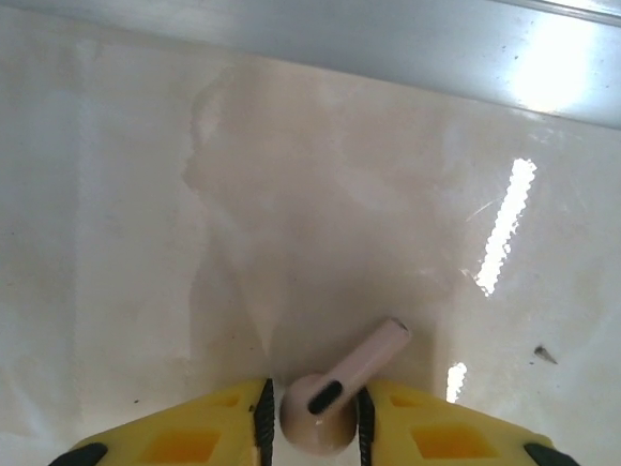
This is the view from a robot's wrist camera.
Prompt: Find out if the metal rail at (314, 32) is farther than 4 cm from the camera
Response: yes

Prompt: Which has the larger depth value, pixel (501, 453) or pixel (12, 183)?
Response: pixel (12, 183)

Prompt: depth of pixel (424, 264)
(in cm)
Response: 8

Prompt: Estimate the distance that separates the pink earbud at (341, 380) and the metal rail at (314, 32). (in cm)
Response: 7

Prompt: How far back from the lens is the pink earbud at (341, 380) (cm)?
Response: 8

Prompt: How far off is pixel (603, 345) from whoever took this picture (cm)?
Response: 9

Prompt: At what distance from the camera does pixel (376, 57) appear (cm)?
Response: 8

